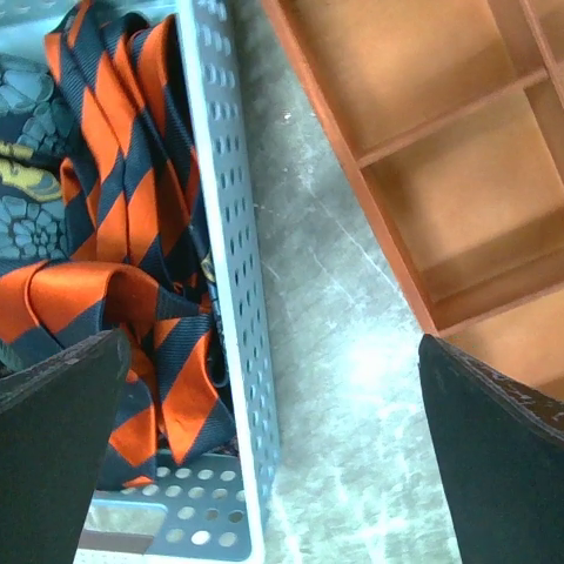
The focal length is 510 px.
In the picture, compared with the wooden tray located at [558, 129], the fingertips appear lower.
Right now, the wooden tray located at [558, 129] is 16.8 cm from the gripper tips.
